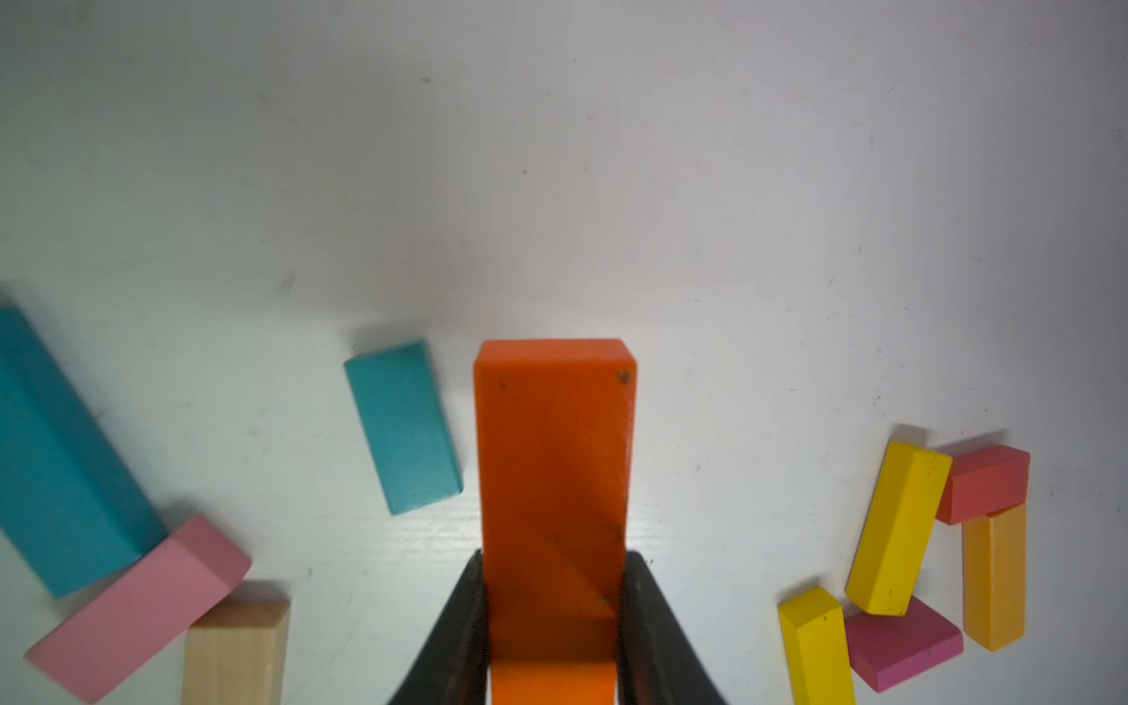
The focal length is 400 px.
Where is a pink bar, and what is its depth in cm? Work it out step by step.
Pixel: (194, 568)
Edge pixels: (115, 581), (167, 644)
Span in the image = sqrt((167 - 115)^2 + (644 - 581)^2) = 82 px
Physical span ≈ 2.8 cm
Depth = focal length * physical span / span in the image = 400 * 2.8 / 82 = 13.7 cm
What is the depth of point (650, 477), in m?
0.190
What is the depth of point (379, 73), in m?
0.147
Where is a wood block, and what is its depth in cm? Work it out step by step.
Pixel: (914, 468)
Edge pixels: (873, 613), (921, 449)
Span in the image = sqrt((921 - 873)^2 + (613 - 449)^2) = 171 px
Physical span ≈ 9.1 cm
Depth = focal length * physical span / span in the image = 400 * 9.1 / 171 = 21.3 cm
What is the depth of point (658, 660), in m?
0.064
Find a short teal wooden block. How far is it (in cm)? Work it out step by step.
Pixel: (389, 375)
Edge pixels: (383, 351), (430, 502)
Span in the image = sqrt((430 - 383)^2 + (502 - 351)^2) = 158 px
Physical span ≈ 5.9 cm
Depth = focal length * physical span / span in the image = 400 * 5.9 / 158 = 14.9 cm
